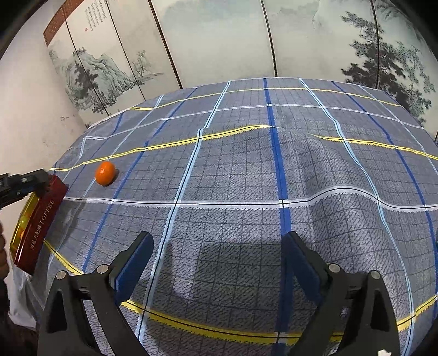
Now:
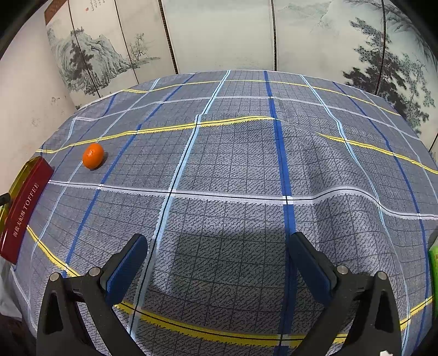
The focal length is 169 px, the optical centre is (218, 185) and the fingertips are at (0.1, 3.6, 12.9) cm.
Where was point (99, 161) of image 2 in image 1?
[110, 177]
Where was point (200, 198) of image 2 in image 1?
[202, 207]
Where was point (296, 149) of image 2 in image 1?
[292, 154]
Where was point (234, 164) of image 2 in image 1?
[234, 174]
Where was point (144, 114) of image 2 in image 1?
[151, 131]
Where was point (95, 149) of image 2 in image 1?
[107, 167]
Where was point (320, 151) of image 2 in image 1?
[315, 153]
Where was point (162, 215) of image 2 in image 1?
[168, 223]
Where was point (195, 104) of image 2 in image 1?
[197, 118]
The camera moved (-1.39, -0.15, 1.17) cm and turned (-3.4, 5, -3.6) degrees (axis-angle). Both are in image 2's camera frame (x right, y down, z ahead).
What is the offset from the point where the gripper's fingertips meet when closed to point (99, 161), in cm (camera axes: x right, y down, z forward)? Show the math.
Match in image 1: (110, 177)
Lens distortion: too large to triangulate
Depth by eye ≈ 18.9 cm
Right of the camera ≈ -16.4 cm
Down from the camera ≈ -3.4 cm
From the fingertips = (right, down, depth) - fingertips = (-16.4, -3.4, 18.9) - (0.1, 3.6, 12.9) = (-16.5, -7.0, 6.0) cm
Would closing now pinch that exact spot? no
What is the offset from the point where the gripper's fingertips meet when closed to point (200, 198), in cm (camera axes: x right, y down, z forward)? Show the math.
Match in image 1: (202, 207)
Lens distortion: small
With the camera's turn undone = (202, 207) rotated by (3.4, -5, 3.6) degrees = (186, 196)
Shift in x = 186 - 200 = -14 px
Pixels from centre = 186 - 218 = -32 px
Depth = (focal length × move right - pixels from centre × move ahead) / shift = (169 × (-1.39) - (-32) × 1.17) / (-14) = (-234.91 - (-37.44)) / (-14) = -197.47 / (-14) = 14.1 cm
Right of the camera = (x - centre x) × depth / focal length = (200 - 218) × 14.1 / 169 = -1.5 cm
Down from the camera = (y - centre y) × depth / focal length = (198 - 185) × 14.1 / 169 = 1.1 cm
From the fingertips = (right, down, depth) - fingertips = (-1.5, 1.1, 14.1) - (0.1, 3.6, 12.9) = (-1.6, -2.5, 1.2) cm
Would closing now pinch that exact spot? no
